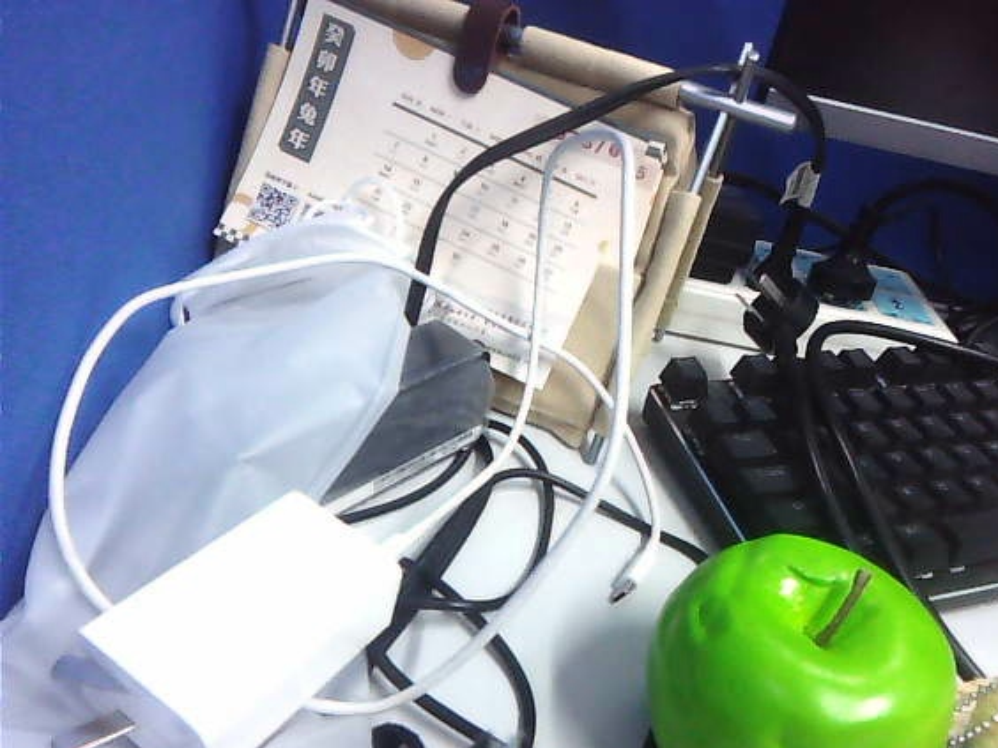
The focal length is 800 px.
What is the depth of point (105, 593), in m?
0.221
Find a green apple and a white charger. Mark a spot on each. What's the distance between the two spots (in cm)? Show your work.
Green apple: pixel (804, 672), depth ≈ 19.7 cm
White charger: pixel (218, 649), depth ≈ 19.4 cm
Difference in the image plane ≈ 14.2 cm
Depth difference = 19.7 - 19.4 = 0.3 cm
Total distance = sqrt(difference in the image plane^2 + depth difference^2) = sqrt(14.2^2 + 0.3^2) = 14.2 cm
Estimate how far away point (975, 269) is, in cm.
57.8
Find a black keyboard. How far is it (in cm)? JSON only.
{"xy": [997, 469], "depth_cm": 35.3}
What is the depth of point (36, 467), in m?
0.234
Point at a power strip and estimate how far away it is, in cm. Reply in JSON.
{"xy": [710, 308], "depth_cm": 45.6}
